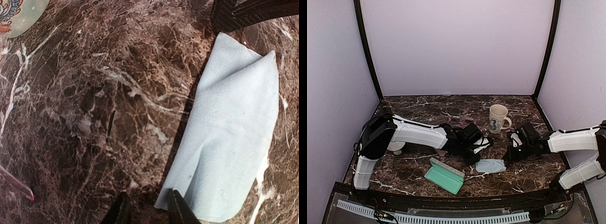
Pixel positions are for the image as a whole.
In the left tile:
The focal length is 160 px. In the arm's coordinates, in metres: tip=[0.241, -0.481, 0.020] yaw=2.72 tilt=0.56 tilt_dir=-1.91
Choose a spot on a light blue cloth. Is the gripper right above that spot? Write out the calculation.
Light blue cloth: at (233, 135)
Where the gripper would land: (149, 194)
Gap right in the image ≈ 0.057 m
Gap up in the image ≈ 0.039 m
Image right, in the arm's axes = (cos(yaw), sin(yaw)) = (cos(2.72), sin(2.72)) = (-0.912, 0.409)
Image up, in the arm's axes = (-sin(yaw), cos(yaw)) = (-0.409, -0.912)
Move = gap right × image right + gap up × image up = 0.057 × (-0.912, 0.409) + 0.039 × (-0.409, -0.912) = (-0.068, -0.012) m
Target = tip + move = (0.241, -0.481) + (-0.068, -0.012) = (0.173, -0.493) m
Length of the move = √((-0.068)² + (-0.012)²) = 0.069 m
Lined up (within 0.02 m)? 0.069 ≥ 0.02, so no
